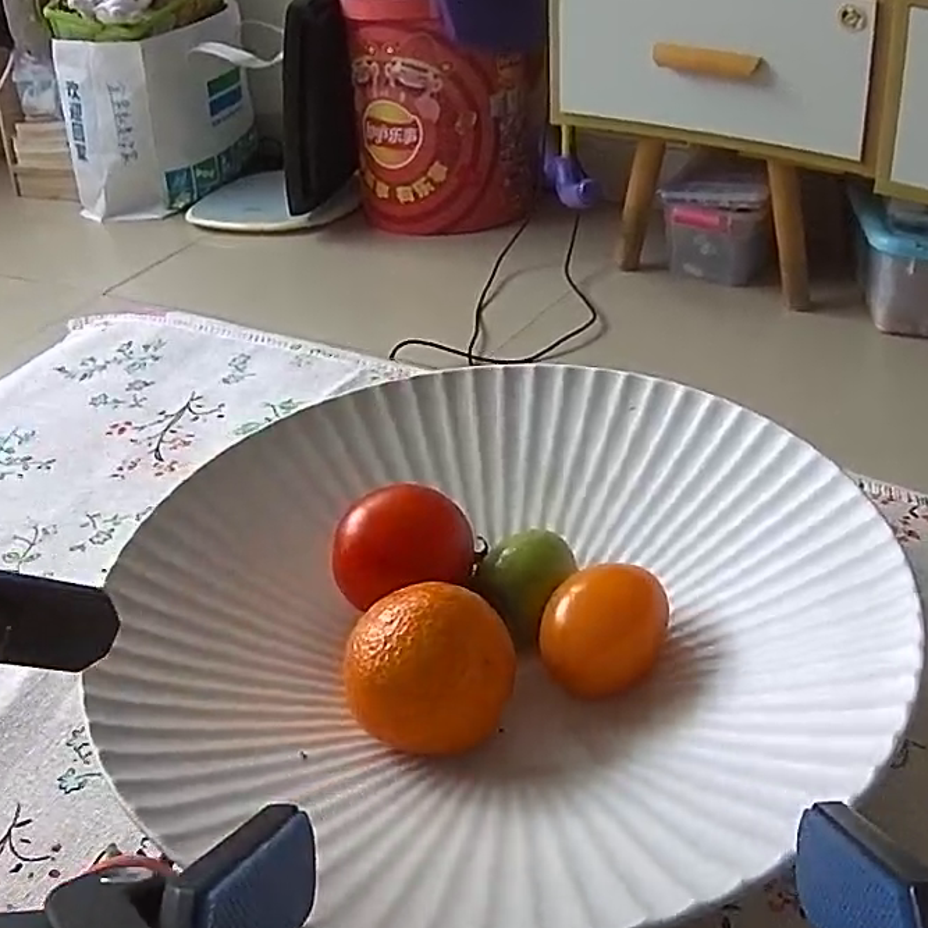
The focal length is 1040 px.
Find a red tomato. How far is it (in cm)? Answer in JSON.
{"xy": [405, 536], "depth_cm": 26.2}
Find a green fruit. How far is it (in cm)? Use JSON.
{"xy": [529, 568], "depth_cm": 27.3}
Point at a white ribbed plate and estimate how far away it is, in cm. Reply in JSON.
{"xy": [598, 818], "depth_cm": 22.2}
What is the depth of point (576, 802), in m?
0.231
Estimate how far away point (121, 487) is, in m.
0.357
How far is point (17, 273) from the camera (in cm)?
134.7
